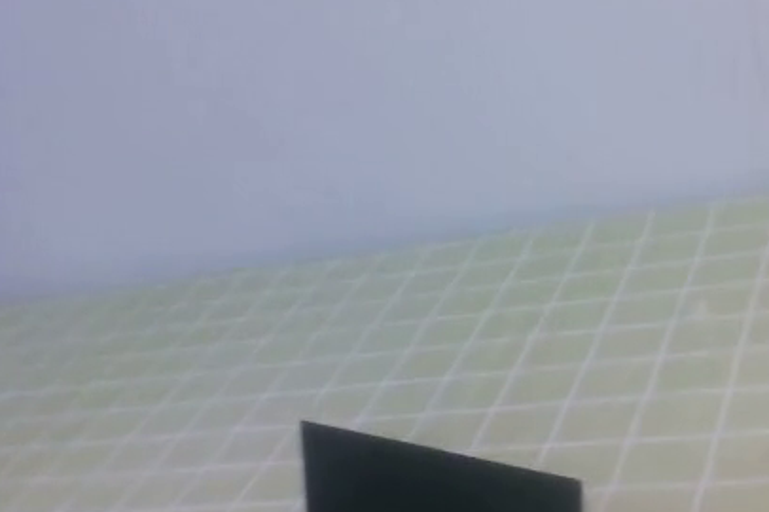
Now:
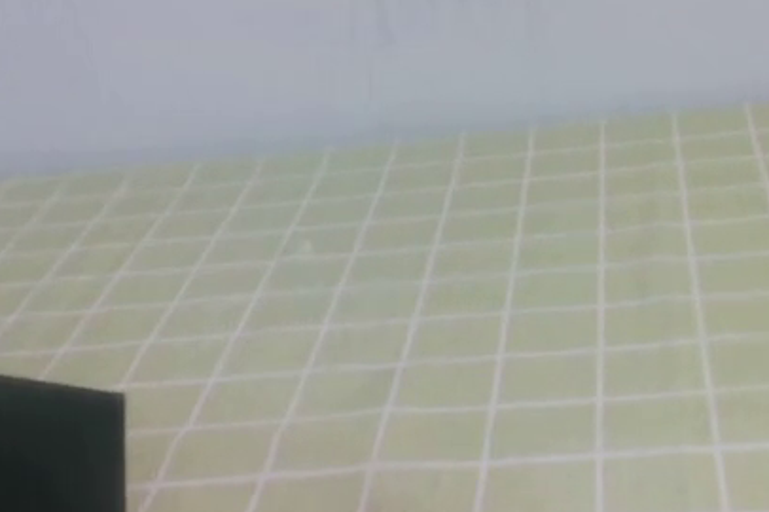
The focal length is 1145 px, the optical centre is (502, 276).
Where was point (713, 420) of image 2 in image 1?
out of view
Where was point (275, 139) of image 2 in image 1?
[661, 198]
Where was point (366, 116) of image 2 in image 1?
[750, 171]
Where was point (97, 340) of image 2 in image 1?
[522, 400]
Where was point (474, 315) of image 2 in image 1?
out of view
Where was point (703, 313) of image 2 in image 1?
out of view
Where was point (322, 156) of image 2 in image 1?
[708, 212]
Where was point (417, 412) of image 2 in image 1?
out of view
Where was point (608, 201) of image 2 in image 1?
out of view
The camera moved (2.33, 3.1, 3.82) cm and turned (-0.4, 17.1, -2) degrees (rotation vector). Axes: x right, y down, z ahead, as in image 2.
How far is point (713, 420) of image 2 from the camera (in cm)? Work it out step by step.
In image 1: out of view, so can't triangulate
Depth ≈ 47.3 cm
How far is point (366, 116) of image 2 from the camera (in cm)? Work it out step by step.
In image 1: (750, 171)
Lens distortion: small
Without the rotation = (750, 171) rotated by (0.4, -17.1, 2) degrees = (408, 168)
Parallax in y = 168 - 116 = 52 px
Pixels from centre = 168 - 276 = -108 px
Depth = (focal length · move down - pixels from centre · move ahead) / parallax = (1145 · 3.1 - (-108) · 3.82) / 52 = (3549.5 - (-412.56)) / 52 = 3962.06 / 52 = 76.2 cm
